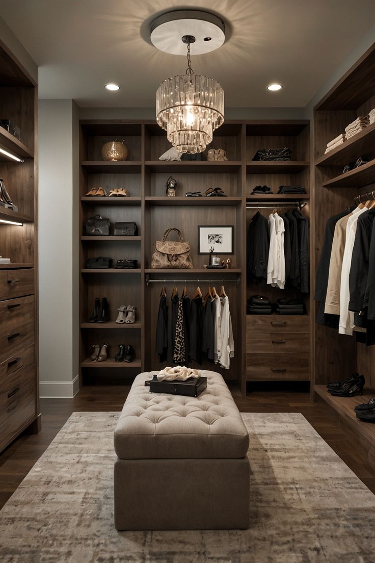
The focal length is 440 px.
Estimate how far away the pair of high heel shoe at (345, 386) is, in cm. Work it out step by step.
Opposite edges: (328, 392), (364, 377)
Real span parallel to the image plane ≈ 32.8 cm
Span in pixels = √((364 − 328)² + (392 − 377)²) = 39 px
Depth = focal length × real span ÷ span in pixels = 440 × 32.8 ÷ 39 = 370.1 cm
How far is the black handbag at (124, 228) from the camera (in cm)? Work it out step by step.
Opposite edges: (113, 229), (137, 229)
Real span parallel to the image plane ≈ 25.7 cm
Span in pixels = 137 − 113 = 24 px
Depth = focal length × real span ÷ span in pixels = 440 × 25.7 ÷ 24 = 471.2 cm
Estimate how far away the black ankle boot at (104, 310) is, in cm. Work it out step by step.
Opposite edges: (106, 297), (102, 322)
Real span parallel to the image plane ≈ 27.3 cm
Span in pixels = √((106 − 102)² + (322 − 297)²) = 25 px
Depth = focal length × real span ÷ span in pixels = 440 × 27.3 ÷ 25 = 480.5 cm
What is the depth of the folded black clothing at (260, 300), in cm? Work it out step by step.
Opposite edges: (247, 300), (270, 302)
Real span parallel to the image plane ≈ 23.9 cm
Span in pixels = √((270 − 247)² + (302 − 300)²) = 23 px
Depth = focal length × real span ÷ span in pixels = 440 × 23.9 ÷ 23 = 457.2 cm
